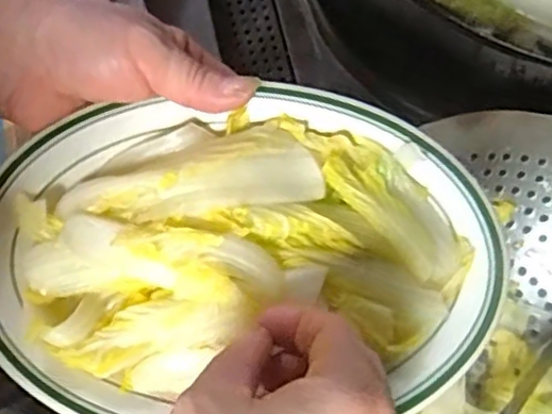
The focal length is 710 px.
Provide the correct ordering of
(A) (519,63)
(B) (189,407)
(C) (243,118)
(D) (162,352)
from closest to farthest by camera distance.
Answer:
(B) (189,407) → (D) (162,352) → (C) (243,118) → (A) (519,63)

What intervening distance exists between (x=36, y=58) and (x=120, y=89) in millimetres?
42

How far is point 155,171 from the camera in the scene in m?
0.336

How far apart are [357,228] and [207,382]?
0.118 m

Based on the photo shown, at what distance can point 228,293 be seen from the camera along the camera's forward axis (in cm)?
32.0

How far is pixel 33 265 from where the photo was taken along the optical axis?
326mm

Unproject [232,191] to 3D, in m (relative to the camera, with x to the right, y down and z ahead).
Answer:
(-0.021, -0.008, 0.336)

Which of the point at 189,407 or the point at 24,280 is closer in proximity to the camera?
the point at 189,407

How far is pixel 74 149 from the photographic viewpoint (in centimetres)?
34.9

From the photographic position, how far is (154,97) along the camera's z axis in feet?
1.147

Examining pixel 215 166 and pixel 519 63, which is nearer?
pixel 215 166

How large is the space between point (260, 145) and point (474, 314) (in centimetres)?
13.3

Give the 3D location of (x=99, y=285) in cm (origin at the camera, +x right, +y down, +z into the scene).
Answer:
(-8.2, 3.7, 32.9)

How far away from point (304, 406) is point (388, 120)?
0.171 m

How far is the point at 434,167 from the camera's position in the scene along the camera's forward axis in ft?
1.176

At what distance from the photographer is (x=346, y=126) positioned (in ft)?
1.186

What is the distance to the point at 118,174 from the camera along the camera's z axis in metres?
0.345

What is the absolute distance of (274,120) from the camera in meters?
0.357

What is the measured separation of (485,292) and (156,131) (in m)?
0.180

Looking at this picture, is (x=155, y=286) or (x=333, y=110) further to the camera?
(x=333, y=110)

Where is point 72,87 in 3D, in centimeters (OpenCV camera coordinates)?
(-9.8, -5.8, 34.1)

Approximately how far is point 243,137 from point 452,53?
0.256 metres

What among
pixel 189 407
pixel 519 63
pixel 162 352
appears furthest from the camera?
pixel 519 63
